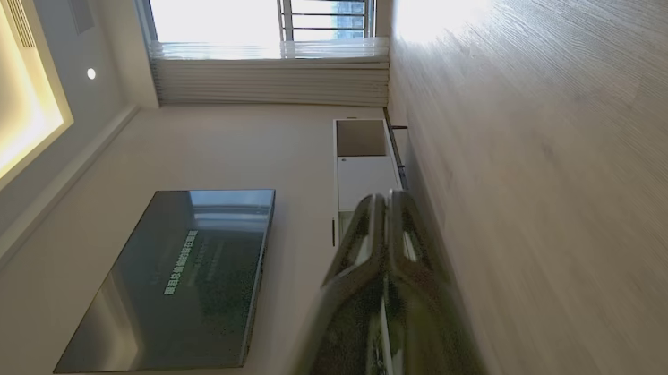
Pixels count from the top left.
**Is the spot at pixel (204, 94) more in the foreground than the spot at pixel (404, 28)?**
nope

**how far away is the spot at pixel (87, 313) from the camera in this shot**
around 213 cm

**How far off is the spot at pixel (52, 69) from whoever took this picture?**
around 309 cm

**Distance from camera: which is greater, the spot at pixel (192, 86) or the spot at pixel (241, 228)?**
the spot at pixel (192, 86)

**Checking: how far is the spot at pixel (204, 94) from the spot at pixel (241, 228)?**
around 172 cm

